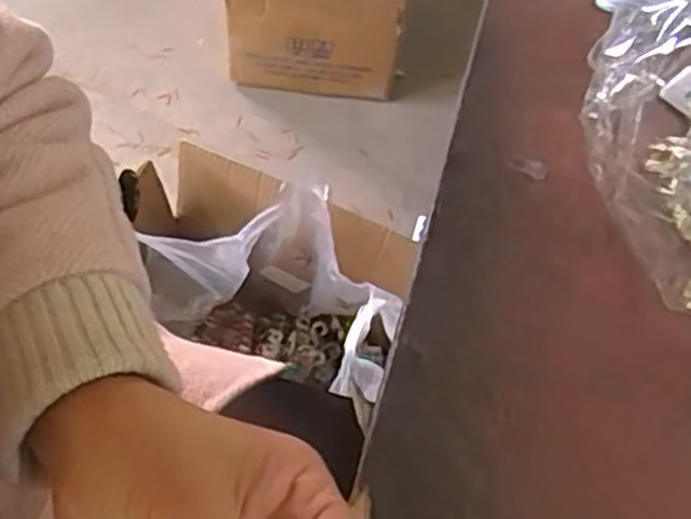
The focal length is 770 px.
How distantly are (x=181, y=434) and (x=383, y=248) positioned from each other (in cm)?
61.8

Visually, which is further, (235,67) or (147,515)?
(235,67)

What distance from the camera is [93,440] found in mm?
252

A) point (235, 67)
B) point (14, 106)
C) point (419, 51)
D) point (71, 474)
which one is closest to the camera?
point (71, 474)

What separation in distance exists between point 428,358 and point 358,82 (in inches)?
37.58

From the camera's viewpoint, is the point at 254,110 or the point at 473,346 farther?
the point at 254,110

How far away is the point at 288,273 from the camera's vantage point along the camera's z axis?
924 mm

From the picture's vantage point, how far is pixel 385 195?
1.234 metres

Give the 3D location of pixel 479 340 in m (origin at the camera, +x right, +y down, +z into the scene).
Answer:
(0.057, 0.035, 0.357)

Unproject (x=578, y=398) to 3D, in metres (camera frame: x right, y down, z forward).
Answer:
(0.096, 0.058, 0.348)

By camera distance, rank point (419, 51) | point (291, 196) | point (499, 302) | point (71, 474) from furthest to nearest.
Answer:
1. point (419, 51)
2. point (291, 196)
3. point (499, 302)
4. point (71, 474)

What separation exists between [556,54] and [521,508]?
0.236 metres

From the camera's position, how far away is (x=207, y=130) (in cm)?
125.3

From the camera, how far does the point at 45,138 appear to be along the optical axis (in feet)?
1.068

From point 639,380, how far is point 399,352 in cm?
10.1

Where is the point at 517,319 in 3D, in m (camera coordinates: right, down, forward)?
(0.075, 0.026, 0.364)

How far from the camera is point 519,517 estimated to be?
1.072 feet

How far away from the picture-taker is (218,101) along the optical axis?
126.1cm

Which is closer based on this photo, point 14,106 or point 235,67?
point 14,106

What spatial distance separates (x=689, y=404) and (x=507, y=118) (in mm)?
157

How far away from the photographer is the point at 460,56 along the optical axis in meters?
1.608

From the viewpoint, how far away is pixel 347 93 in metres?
1.273

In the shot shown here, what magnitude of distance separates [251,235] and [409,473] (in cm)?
52.0
